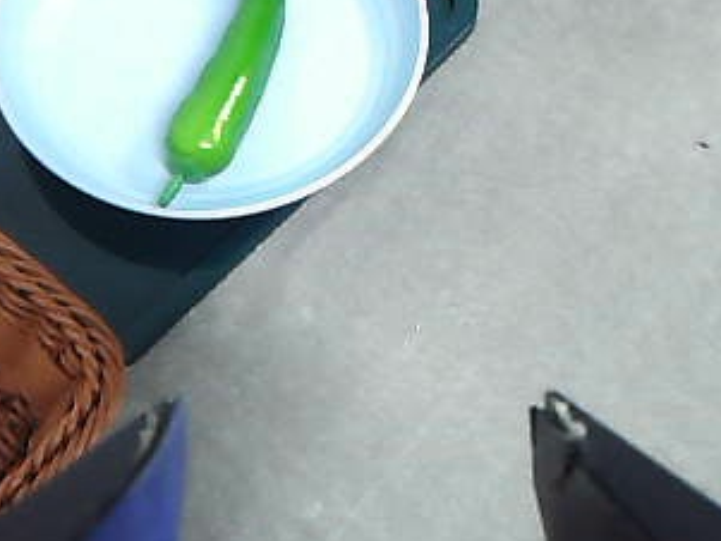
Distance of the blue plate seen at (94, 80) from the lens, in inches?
I'd estimate 19.7 inches.
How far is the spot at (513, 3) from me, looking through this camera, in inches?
21.0 inches, roughly.
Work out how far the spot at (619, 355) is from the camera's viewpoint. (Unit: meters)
Depth: 0.456 meters.
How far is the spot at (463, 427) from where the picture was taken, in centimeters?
44.2 centimeters.
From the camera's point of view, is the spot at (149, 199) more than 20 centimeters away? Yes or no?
Yes.
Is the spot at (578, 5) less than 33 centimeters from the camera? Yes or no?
No.
